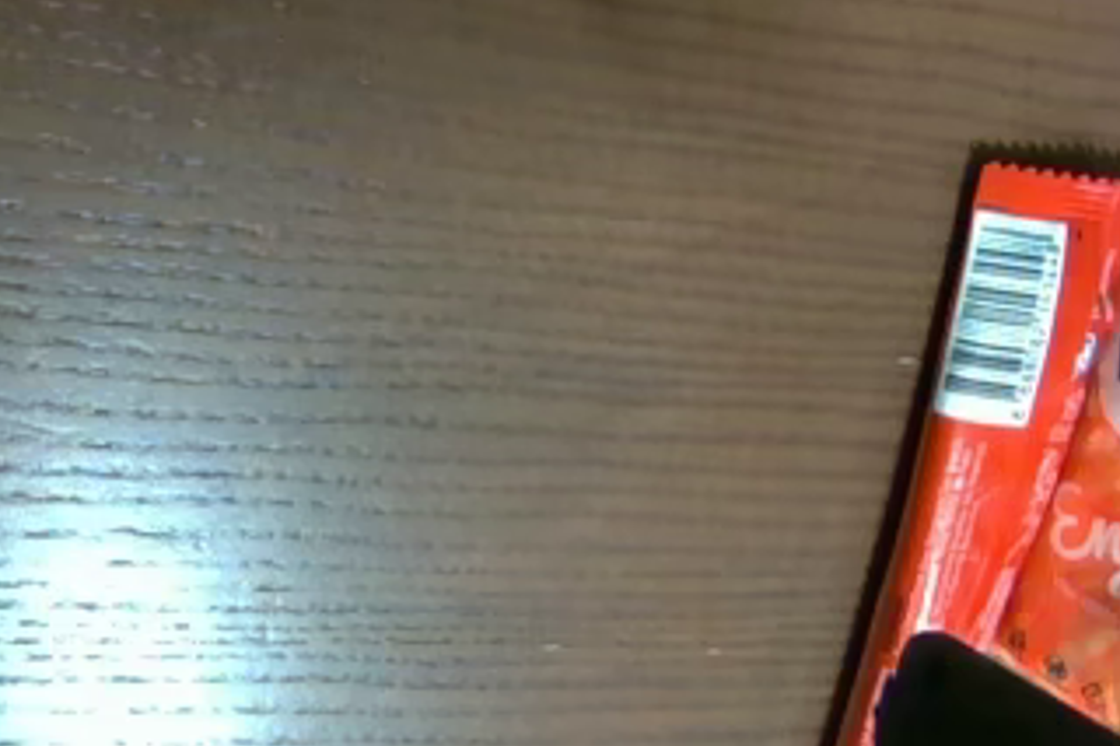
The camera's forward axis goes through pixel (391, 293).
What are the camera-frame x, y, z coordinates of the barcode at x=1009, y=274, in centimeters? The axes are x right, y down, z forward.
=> (9.7, -0.3, 17.8)
